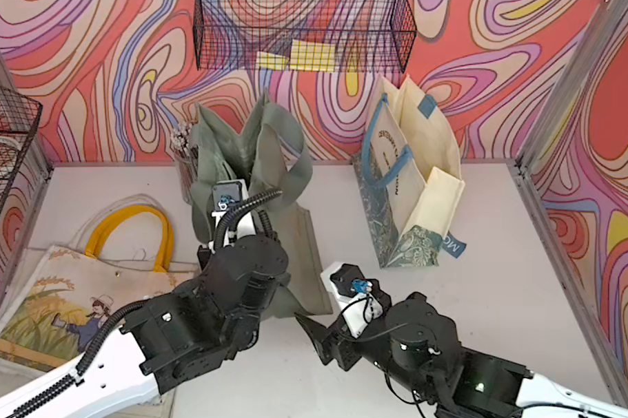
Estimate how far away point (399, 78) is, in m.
1.099
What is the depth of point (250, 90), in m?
1.124
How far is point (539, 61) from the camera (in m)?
1.064
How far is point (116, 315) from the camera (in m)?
0.492
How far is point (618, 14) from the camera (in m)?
0.948
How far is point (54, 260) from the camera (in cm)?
99.1
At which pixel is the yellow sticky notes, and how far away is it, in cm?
(302, 55), 93.4 cm
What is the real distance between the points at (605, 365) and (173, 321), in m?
0.864
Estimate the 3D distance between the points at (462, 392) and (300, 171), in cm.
40.6
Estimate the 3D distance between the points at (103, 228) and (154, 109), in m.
0.296
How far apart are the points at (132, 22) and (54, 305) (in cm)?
56.7
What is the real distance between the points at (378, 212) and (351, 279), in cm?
53.0
